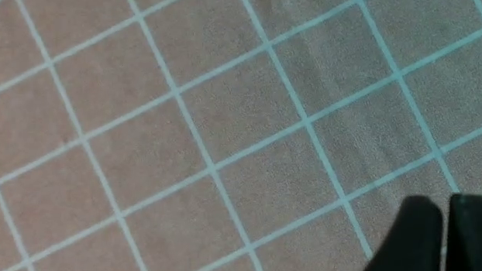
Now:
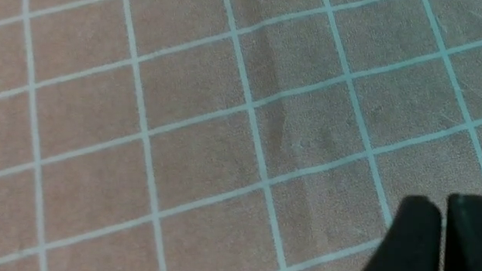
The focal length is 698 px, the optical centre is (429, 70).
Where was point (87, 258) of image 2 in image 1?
[126, 141]
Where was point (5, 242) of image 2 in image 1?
[48, 140]
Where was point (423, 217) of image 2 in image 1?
on the gripper
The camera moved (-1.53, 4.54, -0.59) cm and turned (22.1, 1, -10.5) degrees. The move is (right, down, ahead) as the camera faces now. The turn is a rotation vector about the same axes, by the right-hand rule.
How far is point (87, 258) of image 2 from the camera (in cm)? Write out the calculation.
In image 1: (126, 141)
Lens distortion: small
Without the rotation = (126, 141) rotated by (-22.1, -1, 10.5) degrees = (42, 371)
Parallax in y = 371 - 258 = 113 px
Pixels from centre = 371 - 70 = 301 px
Depth = (focal length * move down - pixels from centre * move ahead) / parallax = (698 * 4.54 - 301 * (-0.59)) / 113 = (3168.92 - (-177.59)) / 113 = 3346.51 / 113 = 29.6 cm
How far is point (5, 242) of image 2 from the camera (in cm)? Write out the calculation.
In image 1: (48, 140)
Lens distortion: small
Without the rotation = (48, 140) rotated by (-22.1, -1, 10.5) degrees = (-42, 353)
Parallax in y = 353 - 242 = 111 px
Pixels from centre = 353 - 70 = 283 px
Depth = (focal length * move down - pixels from centre * move ahead) / parallax = (698 * 4.54 - 283 * (-0.59)) / 111 = (3168.92 - (-166.97)) / 111 = 3335.89 / 111 = 30.1 cm
